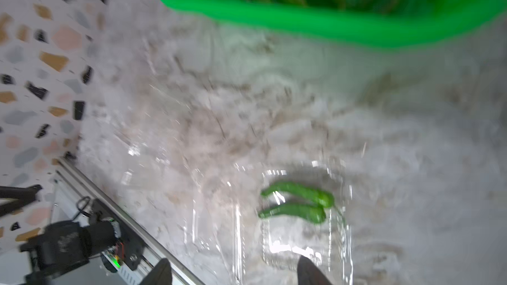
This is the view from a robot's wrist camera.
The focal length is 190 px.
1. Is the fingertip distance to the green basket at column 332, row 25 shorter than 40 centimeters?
Yes
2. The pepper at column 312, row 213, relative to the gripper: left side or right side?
Right, judging by the image.
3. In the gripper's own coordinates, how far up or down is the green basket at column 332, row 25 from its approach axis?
The gripper should go 114 millimeters up.
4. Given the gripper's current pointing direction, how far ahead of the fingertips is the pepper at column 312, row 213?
Roughly 113 millimeters ahead of the tips.
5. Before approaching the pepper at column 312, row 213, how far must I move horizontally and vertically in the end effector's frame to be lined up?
It's 91 millimeters right and 65 millimeters down.
